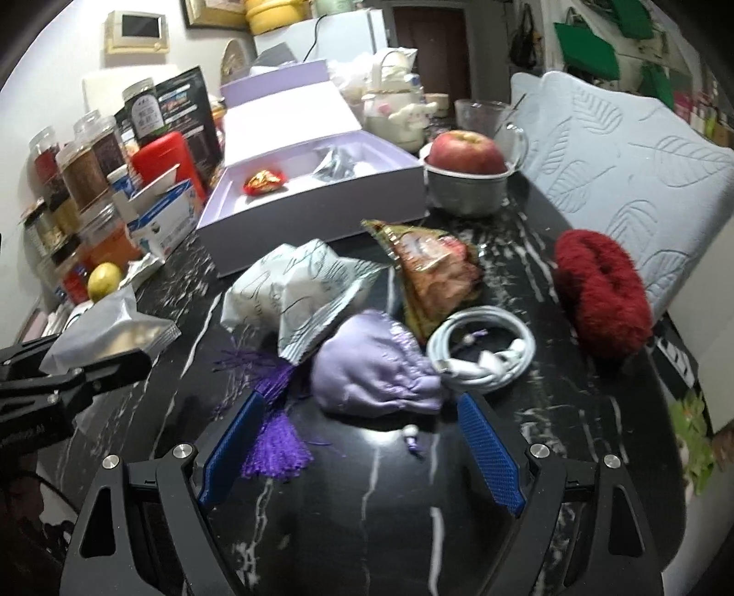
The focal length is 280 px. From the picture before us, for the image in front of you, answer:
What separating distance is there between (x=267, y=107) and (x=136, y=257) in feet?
1.183

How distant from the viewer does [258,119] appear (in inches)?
15.68

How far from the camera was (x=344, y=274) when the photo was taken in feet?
0.525

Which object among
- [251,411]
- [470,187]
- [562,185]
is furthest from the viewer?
[562,185]

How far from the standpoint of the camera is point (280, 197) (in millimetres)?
222

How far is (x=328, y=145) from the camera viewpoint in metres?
0.384

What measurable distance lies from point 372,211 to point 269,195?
0.199 m

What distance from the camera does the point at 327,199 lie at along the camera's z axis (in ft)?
0.771

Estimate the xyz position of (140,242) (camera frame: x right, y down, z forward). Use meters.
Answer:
(-0.296, -0.094, 0.286)

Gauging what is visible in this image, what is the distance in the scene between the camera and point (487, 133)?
0.896 ft

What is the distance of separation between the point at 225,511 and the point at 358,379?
108 mm

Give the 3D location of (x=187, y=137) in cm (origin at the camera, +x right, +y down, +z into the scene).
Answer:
(-32.5, -32.8, 37.9)

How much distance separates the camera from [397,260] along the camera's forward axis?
0.519ft

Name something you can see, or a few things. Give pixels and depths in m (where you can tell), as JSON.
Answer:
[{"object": "purple tassel", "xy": [275, 444], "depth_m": 0.140}, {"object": "red fluffy scrunchie", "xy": [601, 293], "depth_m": 0.125}, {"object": "pale snack packet", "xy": [298, 288], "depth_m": 0.141}, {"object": "lemon", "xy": [104, 281]}, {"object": "lilac satin sachet", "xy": [371, 366], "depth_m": 0.133}, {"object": "grey cushion", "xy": [632, 165]}]

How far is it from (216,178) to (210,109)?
0.510 feet

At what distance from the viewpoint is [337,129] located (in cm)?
37.9

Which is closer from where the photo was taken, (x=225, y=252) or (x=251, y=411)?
(x=251, y=411)

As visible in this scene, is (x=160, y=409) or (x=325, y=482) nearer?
(x=325, y=482)
